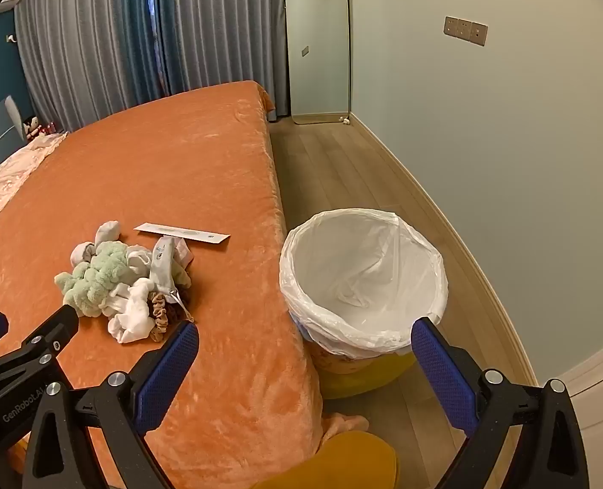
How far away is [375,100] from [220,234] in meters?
1.597

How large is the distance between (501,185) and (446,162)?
13.31 inches

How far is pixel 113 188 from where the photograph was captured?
0.623 m

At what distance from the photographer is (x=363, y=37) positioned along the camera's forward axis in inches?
55.98

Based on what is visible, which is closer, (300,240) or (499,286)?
(300,240)

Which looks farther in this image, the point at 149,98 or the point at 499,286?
the point at 149,98

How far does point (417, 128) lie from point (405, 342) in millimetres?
1258

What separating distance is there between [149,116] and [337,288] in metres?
1.222

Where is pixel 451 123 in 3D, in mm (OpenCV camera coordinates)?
(651, -532, 932)

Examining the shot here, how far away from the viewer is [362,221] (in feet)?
1.549

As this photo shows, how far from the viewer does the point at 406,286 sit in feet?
1.559

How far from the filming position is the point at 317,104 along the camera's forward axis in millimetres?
1988

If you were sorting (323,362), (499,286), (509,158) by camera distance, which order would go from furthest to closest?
(499,286) > (509,158) > (323,362)

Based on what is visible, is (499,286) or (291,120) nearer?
(499,286)

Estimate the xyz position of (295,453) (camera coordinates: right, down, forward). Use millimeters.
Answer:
(-9, 249, 242)

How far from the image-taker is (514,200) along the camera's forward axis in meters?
0.692

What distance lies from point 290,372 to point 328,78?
2.169 meters

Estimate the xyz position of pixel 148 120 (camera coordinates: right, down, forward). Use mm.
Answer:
(-732, -598, 1007)

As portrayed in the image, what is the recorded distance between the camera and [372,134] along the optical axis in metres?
1.721

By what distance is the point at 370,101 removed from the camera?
1.642m

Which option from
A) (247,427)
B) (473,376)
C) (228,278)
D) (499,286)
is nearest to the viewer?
(473,376)

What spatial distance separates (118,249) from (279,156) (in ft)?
4.585

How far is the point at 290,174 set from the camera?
1477 millimetres
